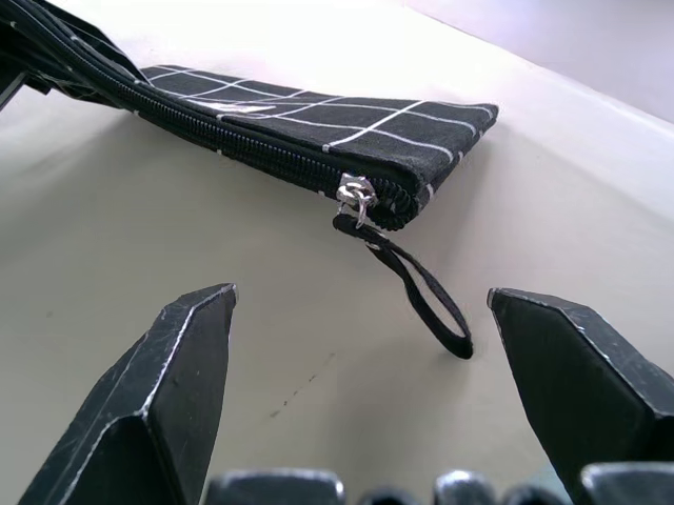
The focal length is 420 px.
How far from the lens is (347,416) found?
0.115m

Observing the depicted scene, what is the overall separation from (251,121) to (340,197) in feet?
0.137

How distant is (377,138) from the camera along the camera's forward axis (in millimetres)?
119

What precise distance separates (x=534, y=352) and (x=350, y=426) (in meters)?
0.054

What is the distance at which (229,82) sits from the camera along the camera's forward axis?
0.212m

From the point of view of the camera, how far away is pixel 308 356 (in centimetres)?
12.6

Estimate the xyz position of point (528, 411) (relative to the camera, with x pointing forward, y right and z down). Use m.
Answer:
(0.084, 0.040, 0.033)

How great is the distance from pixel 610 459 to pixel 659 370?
15 millimetres

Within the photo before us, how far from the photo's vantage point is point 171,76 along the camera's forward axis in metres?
0.219

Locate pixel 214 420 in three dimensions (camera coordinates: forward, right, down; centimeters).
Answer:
(8.0, -2.3, 3.2)

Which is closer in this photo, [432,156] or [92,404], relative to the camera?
[92,404]

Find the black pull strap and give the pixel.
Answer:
(415,289)

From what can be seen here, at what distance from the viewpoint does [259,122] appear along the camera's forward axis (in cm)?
12.6

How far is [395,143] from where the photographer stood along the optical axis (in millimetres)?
114

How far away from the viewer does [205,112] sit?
135mm

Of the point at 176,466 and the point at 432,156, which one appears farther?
the point at 432,156

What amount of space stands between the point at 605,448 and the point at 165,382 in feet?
0.218

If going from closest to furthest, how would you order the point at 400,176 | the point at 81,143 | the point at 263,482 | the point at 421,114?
1. the point at 263,482
2. the point at 400,176
3. the point at 421,114
4. the point at 81,143
